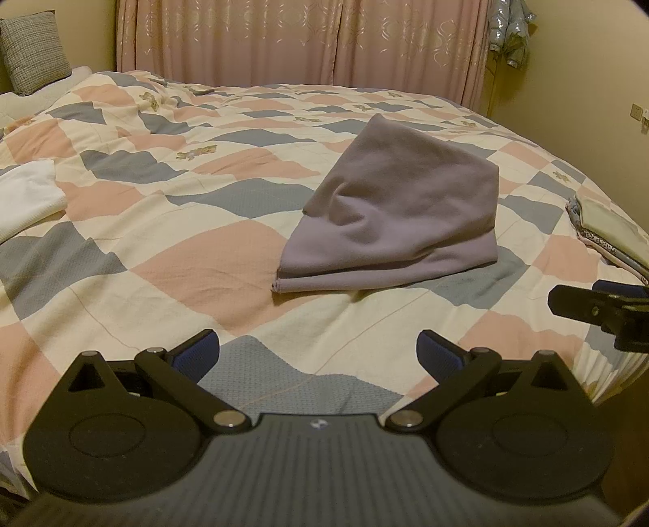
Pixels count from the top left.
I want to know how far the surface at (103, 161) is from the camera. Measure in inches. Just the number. 17.1
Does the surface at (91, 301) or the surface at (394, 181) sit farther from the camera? surface at (394, 181)
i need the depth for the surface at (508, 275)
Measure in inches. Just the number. 12.9
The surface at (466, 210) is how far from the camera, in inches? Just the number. 12.8
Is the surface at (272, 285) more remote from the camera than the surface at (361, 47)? No.
